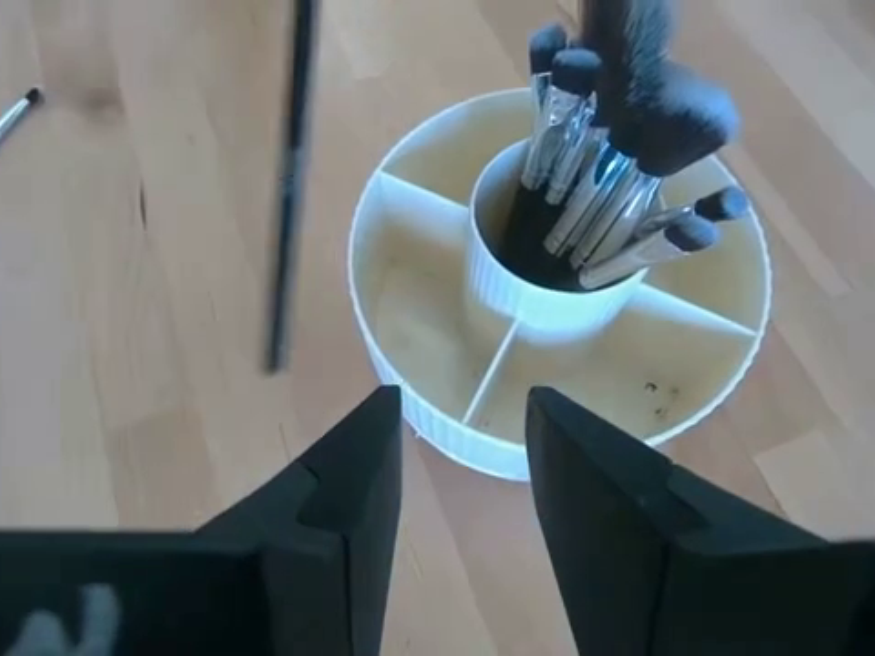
[INFO] the cream round organizer near [558, 274] offset from gripper (L/R): Right by 1.7 inches.
[INFO] the thin dark brush near [288, 183] lateral position vs fingertips: Left by 3.3 inches.
